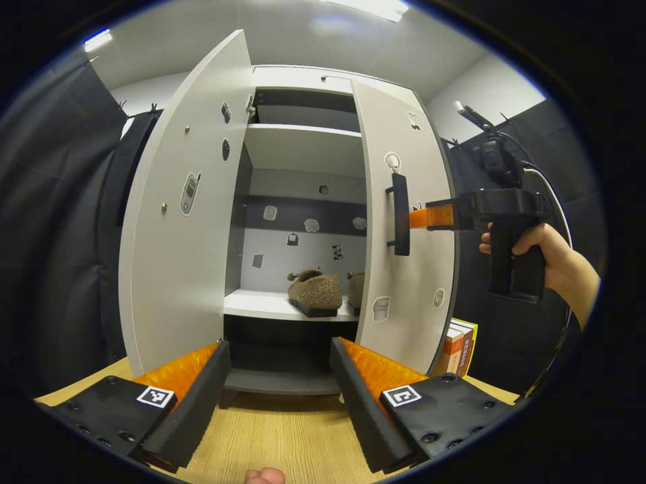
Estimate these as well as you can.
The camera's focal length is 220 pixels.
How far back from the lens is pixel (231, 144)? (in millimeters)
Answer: Approx. 333 mm
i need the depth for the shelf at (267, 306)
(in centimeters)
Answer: Approx. 41.6 cm
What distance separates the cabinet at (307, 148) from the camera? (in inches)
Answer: Approx. 20.8 in
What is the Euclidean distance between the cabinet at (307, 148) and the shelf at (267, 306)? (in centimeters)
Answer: Approx. 45.8 cm
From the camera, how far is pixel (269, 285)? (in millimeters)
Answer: Approx. 641 mm
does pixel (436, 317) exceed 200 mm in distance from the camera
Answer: Yes
